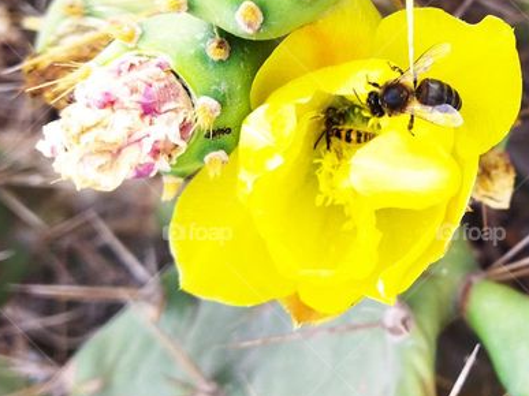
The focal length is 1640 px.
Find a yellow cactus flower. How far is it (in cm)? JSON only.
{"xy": [345, 165], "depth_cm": 25.0}
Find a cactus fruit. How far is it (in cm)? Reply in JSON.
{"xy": [153, 104], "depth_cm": 22.3}
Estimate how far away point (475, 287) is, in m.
0.29
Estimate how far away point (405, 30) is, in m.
0.24
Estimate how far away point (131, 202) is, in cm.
36.9
